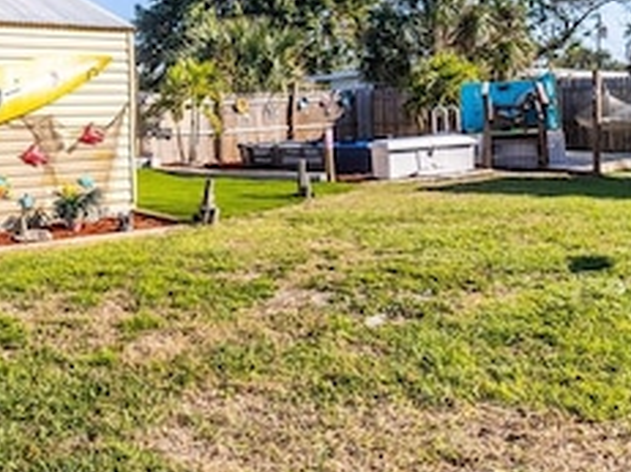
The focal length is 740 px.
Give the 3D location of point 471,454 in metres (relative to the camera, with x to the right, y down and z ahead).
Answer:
(0.60, 0.88, 3.55)

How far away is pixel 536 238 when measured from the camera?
8.59m

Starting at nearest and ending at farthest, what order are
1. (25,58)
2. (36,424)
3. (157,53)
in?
1. (36,424)
2. (25,58)
3. (157,53)

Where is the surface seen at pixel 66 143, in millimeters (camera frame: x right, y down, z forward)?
(-3131, -1153, 8892)

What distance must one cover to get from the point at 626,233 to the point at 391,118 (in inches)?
517

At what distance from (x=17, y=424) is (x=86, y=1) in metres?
7.56

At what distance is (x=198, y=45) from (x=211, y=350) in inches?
644

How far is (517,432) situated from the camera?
3792 mm

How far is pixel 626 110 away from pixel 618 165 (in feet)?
5.12

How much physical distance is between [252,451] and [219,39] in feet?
56.4

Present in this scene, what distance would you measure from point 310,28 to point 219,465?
32.2 metres

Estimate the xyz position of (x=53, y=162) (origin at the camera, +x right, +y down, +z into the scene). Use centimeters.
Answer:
(-327, -90, 880)

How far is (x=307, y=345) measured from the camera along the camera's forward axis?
16.1 ft

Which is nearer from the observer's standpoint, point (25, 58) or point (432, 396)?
point (432, 396)

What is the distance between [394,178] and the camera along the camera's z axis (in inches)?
599

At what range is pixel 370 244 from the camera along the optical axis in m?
8.27

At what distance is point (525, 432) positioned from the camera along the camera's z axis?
380cm

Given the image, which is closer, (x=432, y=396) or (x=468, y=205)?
(x=432, y=396)

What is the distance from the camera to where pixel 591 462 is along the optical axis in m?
3.54

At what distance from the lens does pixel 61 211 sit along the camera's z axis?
8699 mm

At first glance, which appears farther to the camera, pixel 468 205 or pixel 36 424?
pixel 468 205

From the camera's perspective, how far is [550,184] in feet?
46.7

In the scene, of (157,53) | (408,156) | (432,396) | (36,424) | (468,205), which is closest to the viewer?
(36,424)
